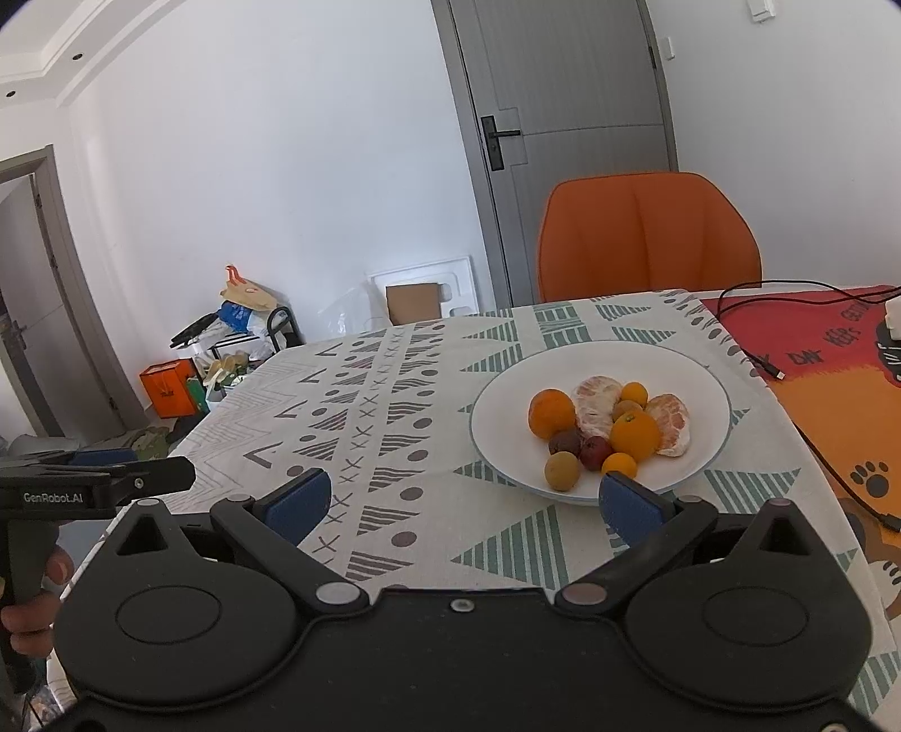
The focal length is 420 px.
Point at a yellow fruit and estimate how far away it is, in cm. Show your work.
Pixel: (561, 468)
Edge pixels: (544, 471), (580, 471)
Apparent span = 580 - 544 = 36 px
Real span ~ 2.5 cm
Distance = focal length * real span / apparent span = 420 * 2.5 / 36 = 29.2 cm
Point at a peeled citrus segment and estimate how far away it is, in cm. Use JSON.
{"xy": [668, 410], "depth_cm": 30.3}
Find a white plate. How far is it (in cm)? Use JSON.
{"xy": [499, 420], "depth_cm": 34.4}
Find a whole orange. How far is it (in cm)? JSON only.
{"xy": [636, 433], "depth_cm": 27.8}
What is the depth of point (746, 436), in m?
0.281
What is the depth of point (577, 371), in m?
0.387
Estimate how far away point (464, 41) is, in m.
1.305
